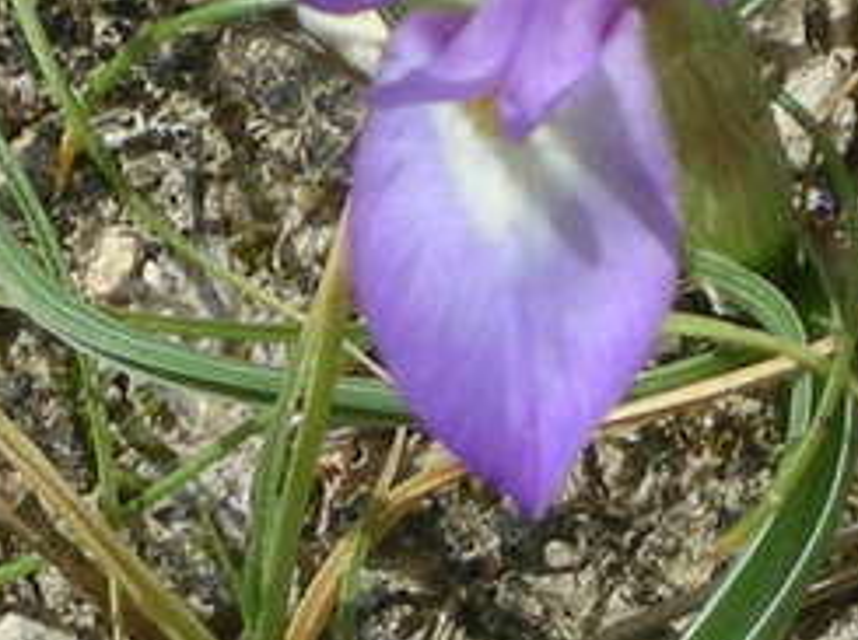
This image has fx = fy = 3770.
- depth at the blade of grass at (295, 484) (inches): 6.7
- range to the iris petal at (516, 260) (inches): 5.9
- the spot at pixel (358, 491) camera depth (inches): 7.6
